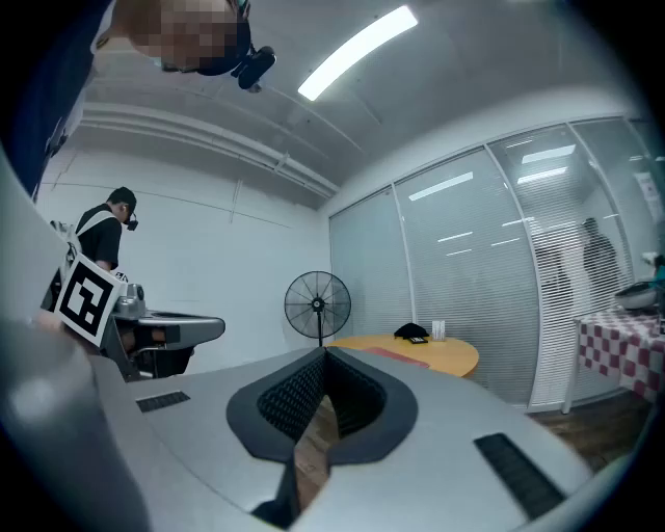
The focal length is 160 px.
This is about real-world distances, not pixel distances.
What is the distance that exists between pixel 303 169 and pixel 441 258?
5.951ft

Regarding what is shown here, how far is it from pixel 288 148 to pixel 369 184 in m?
1.45

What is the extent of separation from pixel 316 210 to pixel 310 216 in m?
0.19

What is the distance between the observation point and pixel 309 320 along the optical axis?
1695mm

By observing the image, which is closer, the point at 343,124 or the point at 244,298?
the point at 244,298

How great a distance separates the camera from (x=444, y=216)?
3.909ft

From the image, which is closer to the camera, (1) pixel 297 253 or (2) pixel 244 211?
(2) pixel 244 211

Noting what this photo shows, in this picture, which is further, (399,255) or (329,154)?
(329,154)

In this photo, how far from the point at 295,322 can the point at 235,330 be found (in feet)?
2.08

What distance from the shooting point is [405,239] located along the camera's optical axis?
4.742ft

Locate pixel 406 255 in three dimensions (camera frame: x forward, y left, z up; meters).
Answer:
(1.420, -0.727, 0.143)

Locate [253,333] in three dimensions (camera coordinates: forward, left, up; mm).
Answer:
(1505, 830, -671)

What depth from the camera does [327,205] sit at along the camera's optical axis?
7.605 feet

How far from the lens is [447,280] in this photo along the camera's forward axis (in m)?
1.14

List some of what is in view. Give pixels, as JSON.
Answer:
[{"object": "thin pink strip", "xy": [401, 357]}]

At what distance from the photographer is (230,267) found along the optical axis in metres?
1.48

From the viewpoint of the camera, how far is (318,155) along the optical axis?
228.1 cm

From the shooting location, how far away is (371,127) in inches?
71.09
